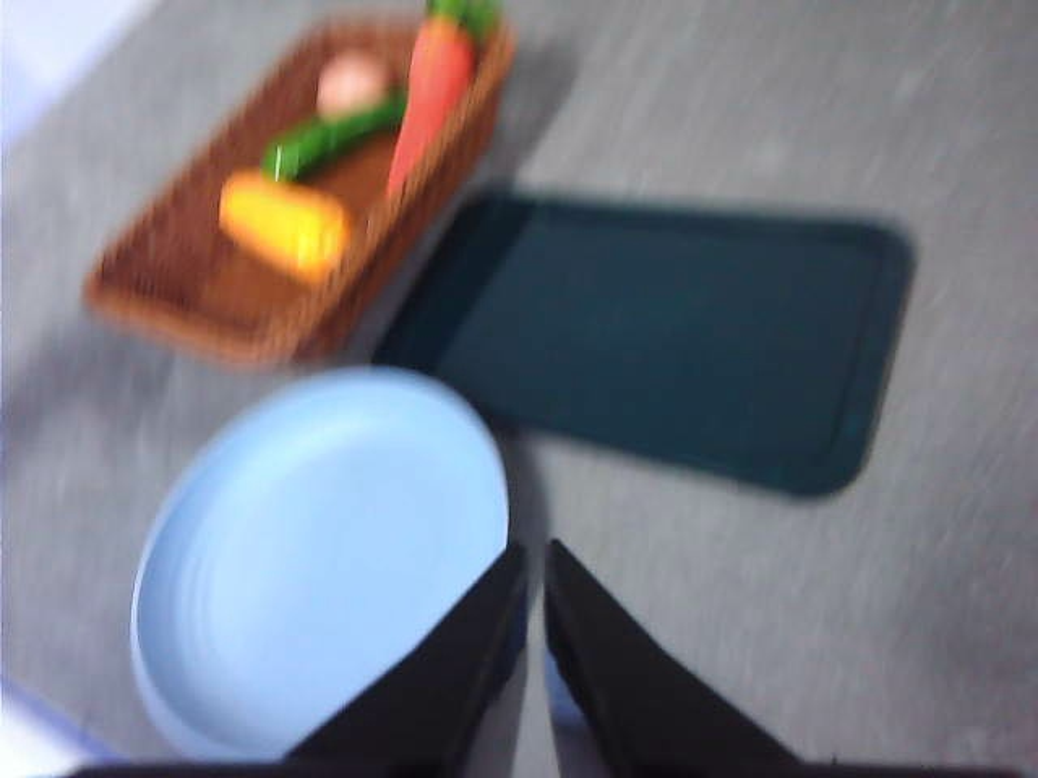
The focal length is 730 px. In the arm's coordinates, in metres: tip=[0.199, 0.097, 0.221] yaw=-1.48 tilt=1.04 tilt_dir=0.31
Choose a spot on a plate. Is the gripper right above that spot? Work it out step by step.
Plate: pixel (325, 535)
Spot straight below the gripper: (712, 761)
Gap right in the image ~ -0.185 m
Gap up in the image ~ 0.113 m
Image right, in the arm's axes = (cos(yaw), sin(yaw)) = (cos(-1.48), sin(-1.48)) = (0.091, -0.996)
Image up, in the arm's axes = (-sin(yaw), cos(yaw)) = (0.996, 0.091)
Move = gap right * image right + gap up * image up = -0.185 * (0.091, -0.996) + 0.113 * (0.996, 0.091) = (0.096, 0.195) m
Goal = tip + move = (0.199, 0.097) + (0.096, 0.195) = (0.295, 0.292) m
Distance to move = sqrt(0.096**2 + 0.195**2) = 0.217 m
Lined up (within 0.02 m)? 0.217 >= 0.02, so no
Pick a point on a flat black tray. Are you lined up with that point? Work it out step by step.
Flat black tray: pixel (664, 333)
Spot straight below the gripper: (712, 761)
Gap right in the image ~ 0.004 m
Gap up in the image ~ 0.197 m
Image right, in the arm's axes = (cos(yaw), sin(yaw)) = (cos(-1.48), sin(-1.48)) = (0.091, -0.996)
Image up, in the arm's axes = (-sin(yaw), cos(yaw)) = (0.996, 0.091)
Move = gap right * image right + gap up * image up = 0.004 * (0.091, -0.996) + 0.197 * (0.996, 0.091) = (0.197, 0.014) m
Goal = tip + move = (0.199, 0.097) + (0.197, 0.014) = (0.396, 0.111) m
Distance to move = sqrt(0.197**2 + 0.014**2) = 0.197 m
Lined up (within 0.02 m)? 0.197 >= 0.02, so no
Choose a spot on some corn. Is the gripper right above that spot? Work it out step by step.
Corn: pixel (284, 224)
Spot straight below the gripper: (712, 761)
Gap right in the image ~ -0.215 m
Gap up in the image ~ 0.302 m
Image right, in the arm's axes = (cos(yaw), sin(yaw)) = (cos(-1.48), sin(-1.48)) = (0.091, -0.996)
Image up, in the arm's axes = (-sin(yaw), cos(yaw)) = (0.996, 0.091)
Move = gap right * image right + gap up * image up = -0.215 * (0.091, -0.996) + 0.302 * (0.996, 0.091) = (0.281, 0.242) m
Goal = tip + move = (0.199, 0.097) + (0.281, 0.242) = (0.480, 0.339) m
Distance to move = sqrt(0.281**2 + 0.242**2) = 0.371 m
Lined up (within 0.02 m)? 0.371 >= 0.02, so no
